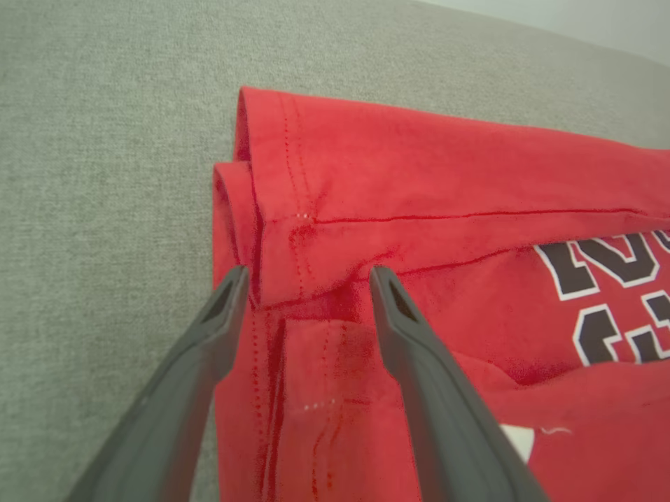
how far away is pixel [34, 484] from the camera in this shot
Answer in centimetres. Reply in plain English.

Measured from the camera, pixel [34, 484] is 7 centimetres away.

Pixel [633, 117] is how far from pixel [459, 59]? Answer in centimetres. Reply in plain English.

Measured in 3D, the distance from pixel [459, 59] to pixel [633, 117] is 15 centimetres.

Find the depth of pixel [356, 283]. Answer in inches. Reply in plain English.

From the viewpoint of this photo, pixel [356, 283] is 5 inches away.

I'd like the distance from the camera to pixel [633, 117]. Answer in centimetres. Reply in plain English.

From the viewpoint of this photo, pixel [633, 117] is 26 centimetres away.

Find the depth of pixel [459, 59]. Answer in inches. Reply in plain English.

The distance from the camera to pixel [459, 59] is 9 inches.

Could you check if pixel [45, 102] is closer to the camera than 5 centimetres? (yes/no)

no

